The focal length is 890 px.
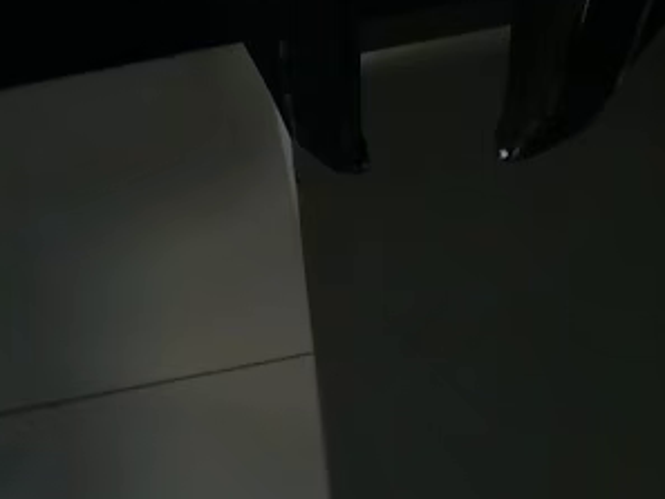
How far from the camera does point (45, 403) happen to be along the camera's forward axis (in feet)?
2.629

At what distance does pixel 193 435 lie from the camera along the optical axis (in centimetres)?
82.0

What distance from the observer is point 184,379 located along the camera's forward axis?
0.798 meters

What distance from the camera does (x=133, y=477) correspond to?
2.734 ft
